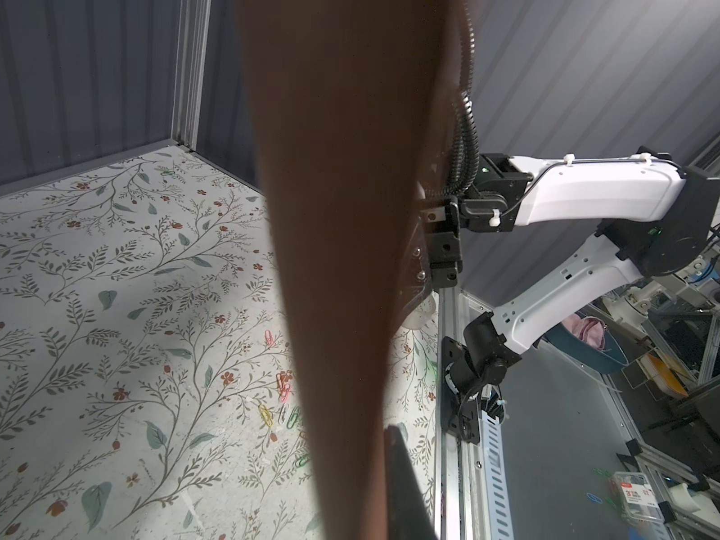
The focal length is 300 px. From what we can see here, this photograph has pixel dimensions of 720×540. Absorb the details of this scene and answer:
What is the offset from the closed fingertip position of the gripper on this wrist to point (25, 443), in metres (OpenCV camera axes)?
(-0.311, 0.098, 0.205)

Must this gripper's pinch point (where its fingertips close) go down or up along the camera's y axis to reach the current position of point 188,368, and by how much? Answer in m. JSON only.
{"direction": "down", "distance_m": 0.066}

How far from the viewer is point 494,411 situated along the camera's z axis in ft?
1.821

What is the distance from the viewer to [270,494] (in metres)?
0.342

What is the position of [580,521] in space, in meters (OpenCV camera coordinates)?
(0.361, 0.385, 0.468)

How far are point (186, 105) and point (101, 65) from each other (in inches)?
7.84

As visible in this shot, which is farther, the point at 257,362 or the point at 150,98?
the point at 150,98

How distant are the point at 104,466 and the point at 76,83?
54.3cm

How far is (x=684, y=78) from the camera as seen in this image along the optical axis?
0.488 meters

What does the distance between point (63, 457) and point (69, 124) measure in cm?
49.9

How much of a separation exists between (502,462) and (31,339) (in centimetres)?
65.0

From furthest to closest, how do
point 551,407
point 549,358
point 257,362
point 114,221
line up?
1. point 549,358
2. point 551,407
3. point 114,221
4. point 257,362

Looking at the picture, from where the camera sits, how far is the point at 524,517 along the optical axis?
0.437 metres

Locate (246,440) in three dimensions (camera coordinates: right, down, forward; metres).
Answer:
(-0.132, 0.188, 0.368)

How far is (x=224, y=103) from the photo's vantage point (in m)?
0.725

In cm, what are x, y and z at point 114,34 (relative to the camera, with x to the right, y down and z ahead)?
(-40.4, -36.5, 53.2)

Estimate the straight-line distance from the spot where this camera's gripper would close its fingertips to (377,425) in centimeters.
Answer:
1.8

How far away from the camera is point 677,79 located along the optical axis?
491 millimetres

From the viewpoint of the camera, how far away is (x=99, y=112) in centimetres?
57.5

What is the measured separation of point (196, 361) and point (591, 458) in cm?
74.0

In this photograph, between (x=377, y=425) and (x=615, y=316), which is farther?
(x=615, y=316)

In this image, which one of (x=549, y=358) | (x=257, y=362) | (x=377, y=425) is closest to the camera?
(x=377, y=425)

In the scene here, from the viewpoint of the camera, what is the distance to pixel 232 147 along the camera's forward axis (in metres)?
0.775

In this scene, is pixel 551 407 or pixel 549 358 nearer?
pixel 551 407

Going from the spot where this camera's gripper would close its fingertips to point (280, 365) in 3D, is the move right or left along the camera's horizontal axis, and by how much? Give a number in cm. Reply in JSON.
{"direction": "left", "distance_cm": 12.1}

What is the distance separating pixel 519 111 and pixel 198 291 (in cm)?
65.6

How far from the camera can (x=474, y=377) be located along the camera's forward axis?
1.693 feet
